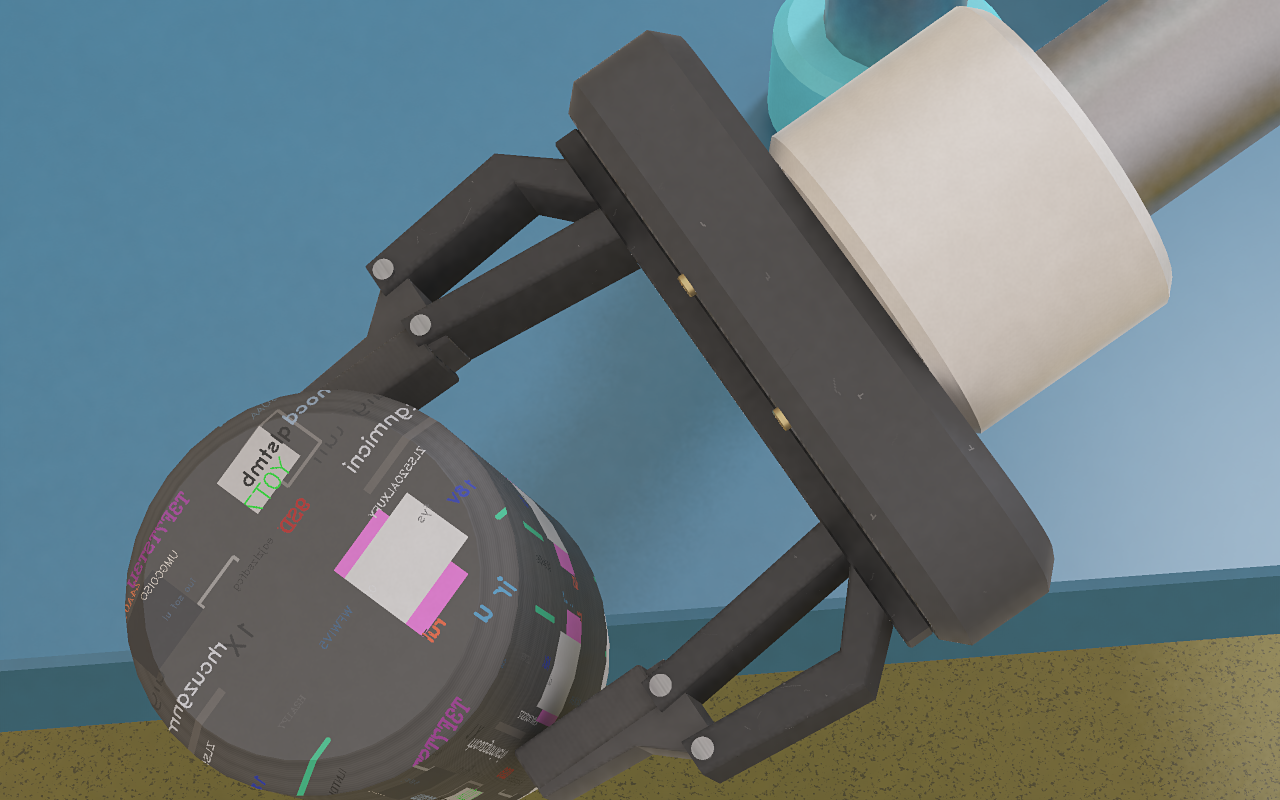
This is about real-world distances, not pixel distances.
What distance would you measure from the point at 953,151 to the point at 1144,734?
3.613 ft

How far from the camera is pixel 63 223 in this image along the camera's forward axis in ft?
2.42

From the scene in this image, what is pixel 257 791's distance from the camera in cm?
148.5

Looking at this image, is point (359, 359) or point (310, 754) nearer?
point (310, 754)

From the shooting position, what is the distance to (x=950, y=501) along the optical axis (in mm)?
482

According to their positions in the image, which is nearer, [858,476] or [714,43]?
[858,476]

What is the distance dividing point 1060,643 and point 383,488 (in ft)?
0.85

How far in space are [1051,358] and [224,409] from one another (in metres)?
0.27

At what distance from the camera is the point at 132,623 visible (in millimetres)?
481

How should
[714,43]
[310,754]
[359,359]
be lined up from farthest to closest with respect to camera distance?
[714,43], [359,359], [310,754]

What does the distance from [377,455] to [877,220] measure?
0.10 meters

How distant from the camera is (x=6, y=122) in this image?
0.77 m

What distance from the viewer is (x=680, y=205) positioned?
505 millimetres

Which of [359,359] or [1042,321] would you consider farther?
[359,359]

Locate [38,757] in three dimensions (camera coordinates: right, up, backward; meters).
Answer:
(-0.356, -0.212, -1.497)

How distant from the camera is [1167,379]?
2.320 feet

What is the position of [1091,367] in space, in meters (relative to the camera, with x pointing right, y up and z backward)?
(0.127, 0.009, -0.710)

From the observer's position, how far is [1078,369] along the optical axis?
70.9 centimetres

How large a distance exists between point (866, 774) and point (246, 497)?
106.8 centimetres

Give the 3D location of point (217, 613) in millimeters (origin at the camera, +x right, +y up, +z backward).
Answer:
(-79, -40, -474)

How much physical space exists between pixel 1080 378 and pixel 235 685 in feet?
1.03

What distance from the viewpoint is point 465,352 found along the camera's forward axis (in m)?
0.54

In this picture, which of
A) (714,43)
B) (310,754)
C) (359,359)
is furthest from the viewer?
(714,43)
